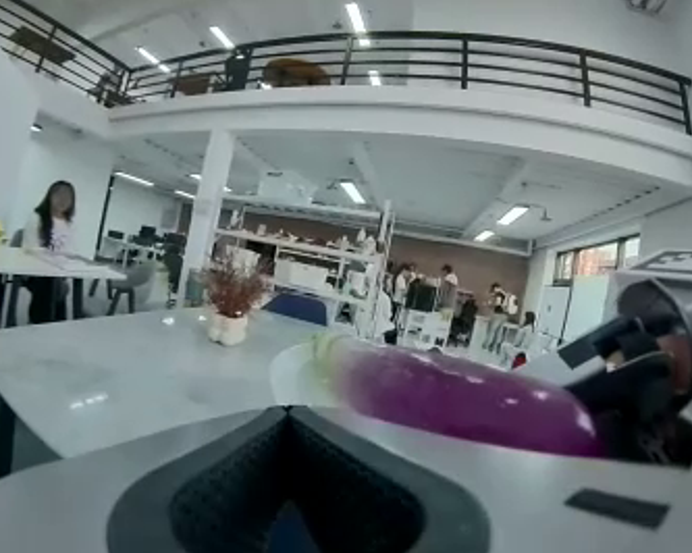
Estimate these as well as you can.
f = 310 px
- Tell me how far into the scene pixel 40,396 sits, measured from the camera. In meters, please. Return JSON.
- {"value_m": 0.32}
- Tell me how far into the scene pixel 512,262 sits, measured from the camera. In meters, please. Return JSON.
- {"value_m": 6.64}
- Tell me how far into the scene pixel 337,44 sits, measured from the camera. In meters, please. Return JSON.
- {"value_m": 3.42}
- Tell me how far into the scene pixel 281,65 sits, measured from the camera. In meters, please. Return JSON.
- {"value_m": 3.39}
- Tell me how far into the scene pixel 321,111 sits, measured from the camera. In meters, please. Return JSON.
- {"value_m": 2.96}
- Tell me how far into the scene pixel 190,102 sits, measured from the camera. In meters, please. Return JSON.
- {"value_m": 3.25}
